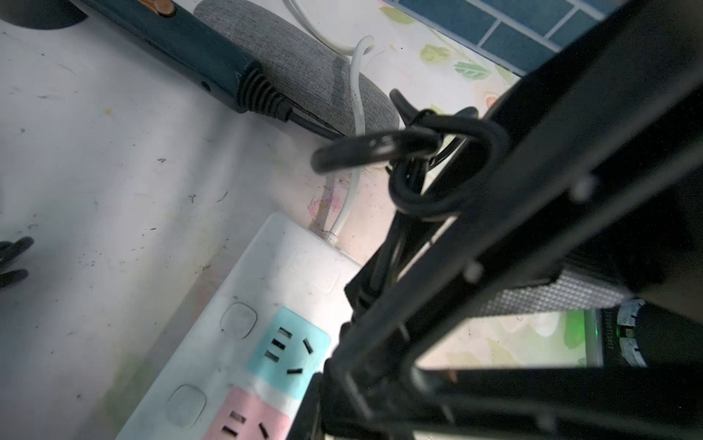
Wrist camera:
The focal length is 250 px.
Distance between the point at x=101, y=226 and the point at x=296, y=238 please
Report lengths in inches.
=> 4.5
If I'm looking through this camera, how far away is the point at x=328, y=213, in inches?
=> 7.1
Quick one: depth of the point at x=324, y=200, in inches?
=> 7.2
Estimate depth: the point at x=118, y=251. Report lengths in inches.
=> 5.6
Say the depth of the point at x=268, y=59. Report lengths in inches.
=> 6.4
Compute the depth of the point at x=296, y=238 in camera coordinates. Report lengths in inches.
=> 5.5
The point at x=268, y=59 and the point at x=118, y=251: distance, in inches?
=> 5.7
